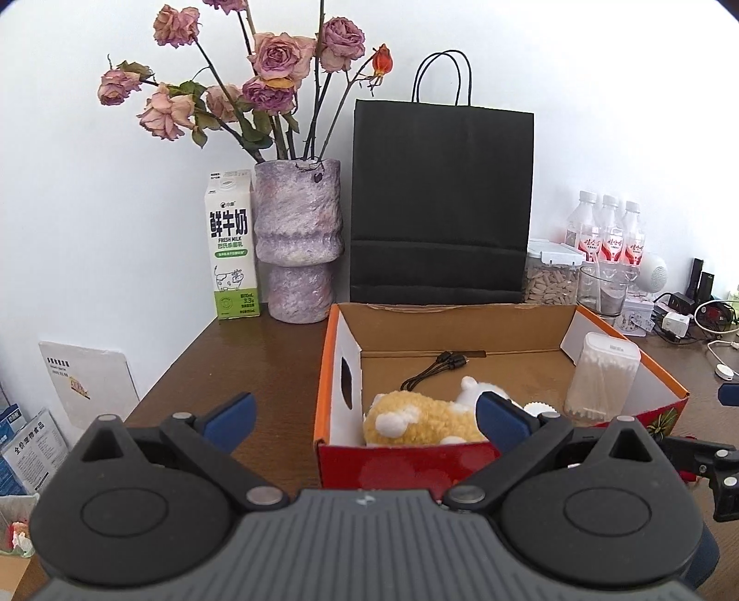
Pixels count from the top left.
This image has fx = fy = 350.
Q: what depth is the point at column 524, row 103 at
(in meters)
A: ~0.476 meters.
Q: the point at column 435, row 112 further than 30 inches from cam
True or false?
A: False.
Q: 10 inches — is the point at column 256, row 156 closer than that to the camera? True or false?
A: False.
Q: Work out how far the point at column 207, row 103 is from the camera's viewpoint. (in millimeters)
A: ~403 millimeters.
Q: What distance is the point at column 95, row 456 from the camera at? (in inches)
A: ~2.5 inches.
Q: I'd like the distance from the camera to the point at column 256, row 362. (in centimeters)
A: ~41.4 centimeters.
